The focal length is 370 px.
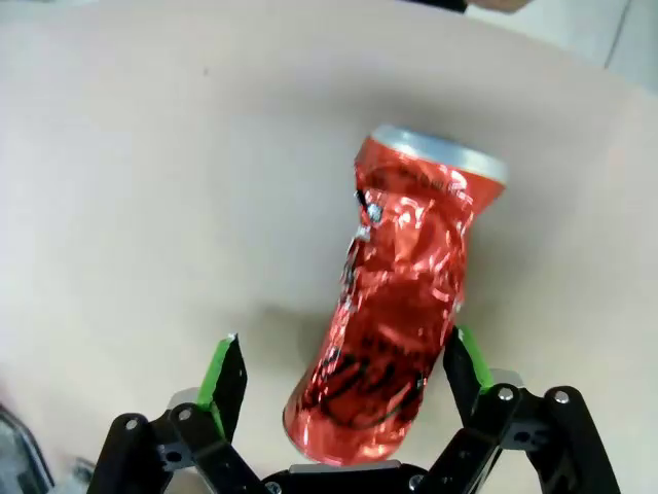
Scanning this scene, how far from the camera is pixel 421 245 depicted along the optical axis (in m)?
0.102

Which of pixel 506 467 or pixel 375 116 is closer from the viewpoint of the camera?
pixel 375 116

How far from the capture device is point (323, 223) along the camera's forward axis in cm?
13.7

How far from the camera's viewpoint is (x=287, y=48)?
0.125 metres

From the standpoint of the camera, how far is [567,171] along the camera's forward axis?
0.392ft

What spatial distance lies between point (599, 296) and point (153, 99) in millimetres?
204

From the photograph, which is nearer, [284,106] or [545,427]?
[545,427]

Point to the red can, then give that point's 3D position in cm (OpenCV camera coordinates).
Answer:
(401, 319), at (1.9, 1.9, 10.4)

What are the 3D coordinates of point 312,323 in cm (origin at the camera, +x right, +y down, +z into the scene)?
(-0.9, 2.8, 14.6)

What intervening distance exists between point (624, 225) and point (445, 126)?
0.086 meters

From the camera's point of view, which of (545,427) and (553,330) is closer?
(545,427)

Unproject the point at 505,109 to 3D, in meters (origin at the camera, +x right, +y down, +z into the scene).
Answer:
(0.062, -0.052, 0.119)

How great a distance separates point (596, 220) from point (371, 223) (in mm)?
94

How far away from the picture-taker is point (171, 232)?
0.147m

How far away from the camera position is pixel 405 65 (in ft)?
0.397

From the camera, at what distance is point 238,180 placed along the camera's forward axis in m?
0.138

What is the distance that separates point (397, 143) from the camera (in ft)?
0.338

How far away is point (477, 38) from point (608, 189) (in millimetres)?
77
